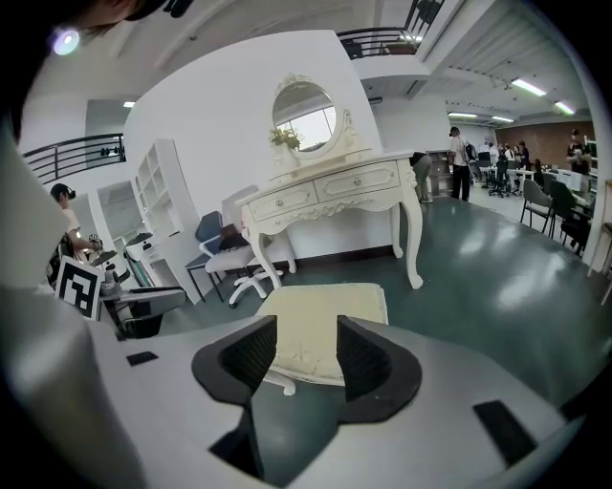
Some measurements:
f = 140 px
Say how far the surface at x=372, y=118 is from the surface at x=372, y=282. [centimeters]

Estimated: 112.2 centimetres.

What's the distance between the surface at x=329, y=339 and the surface at x=295, y=260? [centimeters]

It's about 111.7 centimetres.

Along the viewing direction, how far away is the surface at x=372, y=282? [centimeters]

The surface at x=372, y=282 sits about 91.7 centimetres away.

Is the surface at x=295, y=260 set back farther from the camera than the surface at x=257, y=195?

yep

